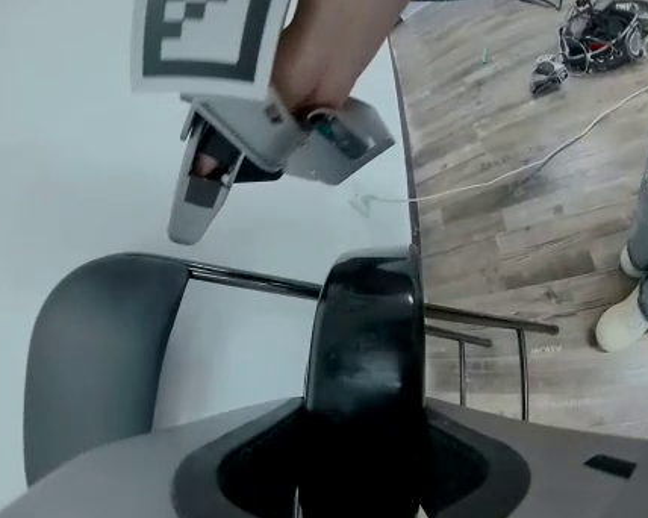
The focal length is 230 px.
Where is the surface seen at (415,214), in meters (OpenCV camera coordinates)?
(0.420, -0.215, 1.009)

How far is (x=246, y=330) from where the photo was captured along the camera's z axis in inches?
15.91

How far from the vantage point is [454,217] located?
85.5 cm

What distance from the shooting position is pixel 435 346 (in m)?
0.74

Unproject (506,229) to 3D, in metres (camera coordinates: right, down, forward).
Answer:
(0.633, -0.121, 0.660)

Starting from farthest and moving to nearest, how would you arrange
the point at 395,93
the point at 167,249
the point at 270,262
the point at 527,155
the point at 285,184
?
the point at 395,93 > the point at 527,155 > the point at 285,184 > the point at 270,262 > the point at 167,249

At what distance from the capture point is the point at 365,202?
0.77 m

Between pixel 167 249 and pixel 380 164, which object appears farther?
pixel 380 164

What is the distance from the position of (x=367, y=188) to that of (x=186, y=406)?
79.7 centimetres

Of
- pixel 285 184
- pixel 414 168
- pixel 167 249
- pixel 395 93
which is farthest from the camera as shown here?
pixel 395 93

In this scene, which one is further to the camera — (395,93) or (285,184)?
(395,93)

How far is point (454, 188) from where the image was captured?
90.8cm

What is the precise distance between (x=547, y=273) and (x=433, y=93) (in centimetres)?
142.1

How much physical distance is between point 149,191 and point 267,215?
240mm

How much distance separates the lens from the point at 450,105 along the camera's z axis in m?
1.13

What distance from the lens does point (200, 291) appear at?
377 millimetres

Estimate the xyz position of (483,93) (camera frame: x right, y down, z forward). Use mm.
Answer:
(837, -949, 954)

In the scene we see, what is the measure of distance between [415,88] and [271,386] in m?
2.08

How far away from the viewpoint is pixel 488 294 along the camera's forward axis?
2.091 feet

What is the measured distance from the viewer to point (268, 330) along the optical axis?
1.406 feet

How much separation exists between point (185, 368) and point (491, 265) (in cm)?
88.4

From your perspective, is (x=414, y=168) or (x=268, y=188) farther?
(x=414, y=168)

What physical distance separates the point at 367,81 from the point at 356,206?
103.8 centimetres
